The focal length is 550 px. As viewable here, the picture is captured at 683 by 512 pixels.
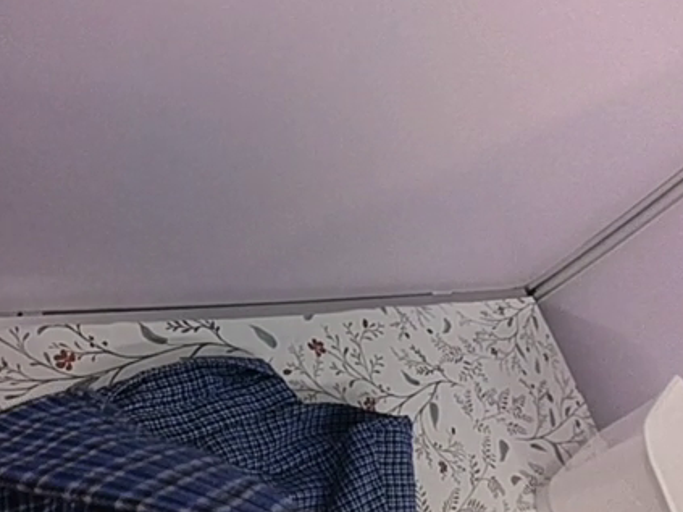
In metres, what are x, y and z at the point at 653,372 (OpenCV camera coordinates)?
(0.504, 0.182, 0.780)

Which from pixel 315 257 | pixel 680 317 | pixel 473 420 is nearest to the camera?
pixel 315 257

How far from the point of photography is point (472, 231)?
0.572 m

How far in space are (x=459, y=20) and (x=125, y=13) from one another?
182 millimetres

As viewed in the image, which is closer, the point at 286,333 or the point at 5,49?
the point at 5,49

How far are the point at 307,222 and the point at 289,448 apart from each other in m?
0.176

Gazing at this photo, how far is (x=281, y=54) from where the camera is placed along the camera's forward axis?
26.1 cm

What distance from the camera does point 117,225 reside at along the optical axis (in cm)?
32.1

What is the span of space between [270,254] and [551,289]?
64.0 cm

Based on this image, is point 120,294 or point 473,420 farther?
point 473,420

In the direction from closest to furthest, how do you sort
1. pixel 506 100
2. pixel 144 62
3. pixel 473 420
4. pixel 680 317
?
pixel 144 62 → pixel 506 100 → pixel 473 420 → pixel 680 317

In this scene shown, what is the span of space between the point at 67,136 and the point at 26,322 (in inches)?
6.84

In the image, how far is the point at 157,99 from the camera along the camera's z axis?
0.251 meters

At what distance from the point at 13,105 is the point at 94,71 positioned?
0.041 meters

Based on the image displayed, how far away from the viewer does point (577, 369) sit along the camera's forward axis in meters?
0.879

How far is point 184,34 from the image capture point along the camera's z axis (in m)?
0.225

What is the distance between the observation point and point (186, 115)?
26.9cm

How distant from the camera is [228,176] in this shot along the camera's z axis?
1.074 feet

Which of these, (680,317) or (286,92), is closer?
(286,92)

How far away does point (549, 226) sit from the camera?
2.199ft

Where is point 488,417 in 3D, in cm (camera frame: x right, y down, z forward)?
(17.6, 18.9, 61.9)

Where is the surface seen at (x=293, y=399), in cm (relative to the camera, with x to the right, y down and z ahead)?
(-3.8, 11.7, 43.5)

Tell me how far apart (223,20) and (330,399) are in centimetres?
35.3
